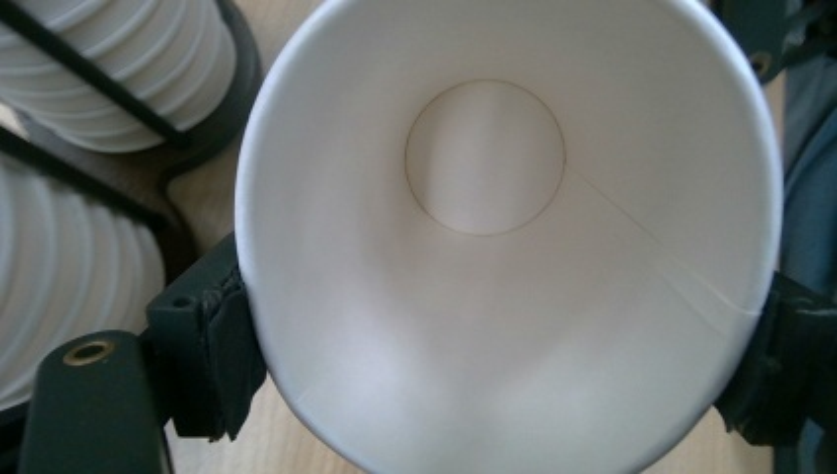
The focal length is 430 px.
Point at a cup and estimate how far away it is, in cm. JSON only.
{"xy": [494, 245], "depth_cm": 13.7}
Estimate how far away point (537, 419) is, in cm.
8.5
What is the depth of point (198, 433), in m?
0.07
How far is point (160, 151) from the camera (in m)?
0.18
